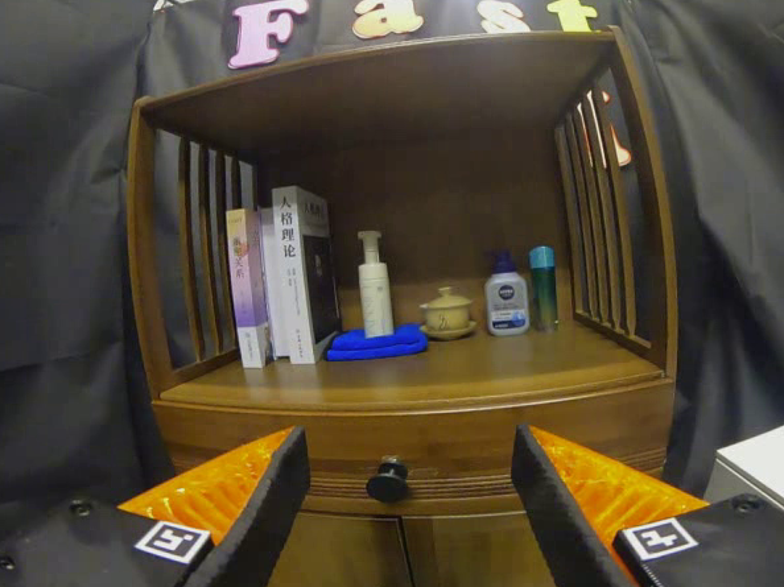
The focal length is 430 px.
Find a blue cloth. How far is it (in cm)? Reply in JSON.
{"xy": [350, 346], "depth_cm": 57.6}
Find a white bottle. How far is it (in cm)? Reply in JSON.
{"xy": [374, 273], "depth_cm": 64.1}
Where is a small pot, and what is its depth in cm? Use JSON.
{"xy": [444, 309], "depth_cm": 64.0}
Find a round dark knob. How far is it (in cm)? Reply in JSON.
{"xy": [386, 487], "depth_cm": 35.7}
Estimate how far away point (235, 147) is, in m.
0.638
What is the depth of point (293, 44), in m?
1.268
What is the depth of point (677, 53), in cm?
111.5
